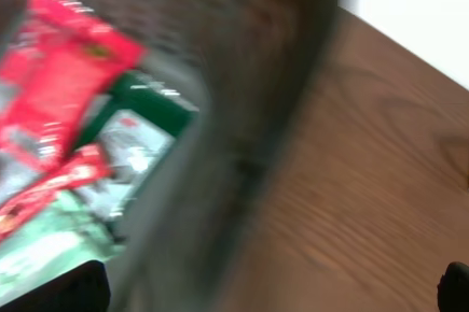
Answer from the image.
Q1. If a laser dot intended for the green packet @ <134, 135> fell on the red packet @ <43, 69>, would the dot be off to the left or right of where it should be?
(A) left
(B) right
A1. A

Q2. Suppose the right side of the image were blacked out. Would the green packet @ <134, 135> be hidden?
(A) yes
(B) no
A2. B

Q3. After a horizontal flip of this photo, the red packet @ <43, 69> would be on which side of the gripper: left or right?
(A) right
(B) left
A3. A

